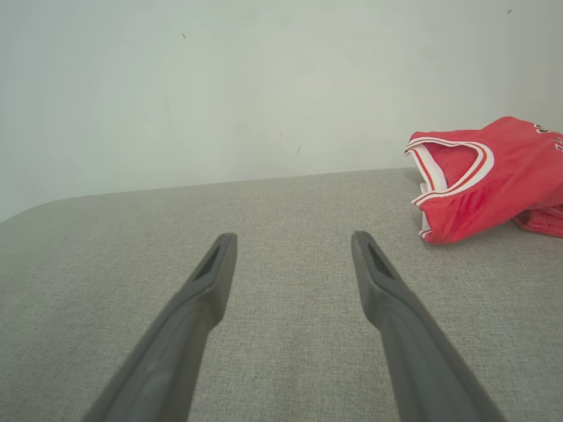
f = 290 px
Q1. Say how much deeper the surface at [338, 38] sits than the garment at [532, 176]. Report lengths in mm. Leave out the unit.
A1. 308

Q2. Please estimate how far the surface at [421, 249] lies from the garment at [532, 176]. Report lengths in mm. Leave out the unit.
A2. 112

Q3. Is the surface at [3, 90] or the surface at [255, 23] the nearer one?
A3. surface at [255, 23]

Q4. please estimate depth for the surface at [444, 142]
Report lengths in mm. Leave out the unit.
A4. 337

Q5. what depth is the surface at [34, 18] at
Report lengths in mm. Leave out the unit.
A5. 626

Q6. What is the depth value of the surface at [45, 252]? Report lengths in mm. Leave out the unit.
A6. 363

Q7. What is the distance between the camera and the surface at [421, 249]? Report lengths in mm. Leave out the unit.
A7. 250

